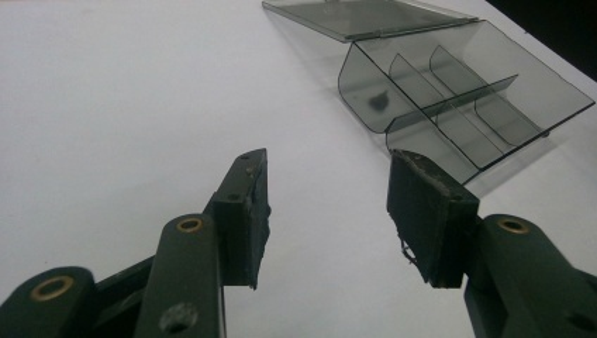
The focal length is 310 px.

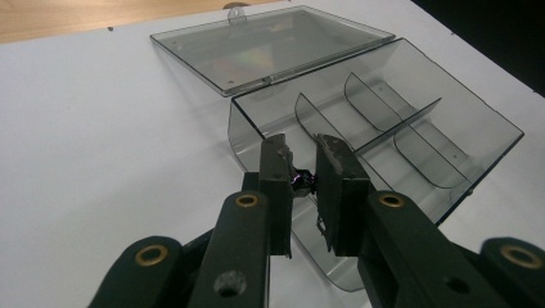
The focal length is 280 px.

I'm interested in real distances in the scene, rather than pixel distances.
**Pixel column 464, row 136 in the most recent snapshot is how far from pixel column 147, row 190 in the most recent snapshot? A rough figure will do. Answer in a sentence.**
The distance separating pixel column 147, row 190 in the most recent snapshot and pixel column 464, row 136 in the most recent snapshot is roughly 25 centimetres.

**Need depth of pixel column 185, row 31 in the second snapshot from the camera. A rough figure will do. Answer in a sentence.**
The estimated depth of pixel column 185, row 31 in the second snapshot from the camera is 25 centimetres.

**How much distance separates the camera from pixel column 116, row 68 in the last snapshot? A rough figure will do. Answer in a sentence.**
Seen from the camera, pixel column 116, row 68 in the last snapshot lies at a depth of 22 centimetres.

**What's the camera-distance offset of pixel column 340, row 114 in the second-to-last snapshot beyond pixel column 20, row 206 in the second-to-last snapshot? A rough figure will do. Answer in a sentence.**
Along the optical axis, pixel column 340, row 114 in the second-to-last snapshot is offset behind pixel column 20, row 206 in the second-to-last snapshot by 9 centimetres.

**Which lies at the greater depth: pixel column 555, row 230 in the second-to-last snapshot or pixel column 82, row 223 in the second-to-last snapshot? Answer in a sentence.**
Comparing pixel column 82, row 223 in the second-to-last snapshot and pixel column 555, row 230 in the second-to-last snapshot, the more distant object is pixel column 555, row 230 in the second-to-last snapshot.

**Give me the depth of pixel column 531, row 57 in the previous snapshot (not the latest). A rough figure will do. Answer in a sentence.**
The distance between the camera and pixel column 531, row 57 in the previous snapshot (not the latest) comes out to 28 centimetres.

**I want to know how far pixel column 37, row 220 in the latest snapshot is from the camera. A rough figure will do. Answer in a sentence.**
Pixel column 37, row 220 in the latest snapshot appears at a camera distance of 15 centimetres.

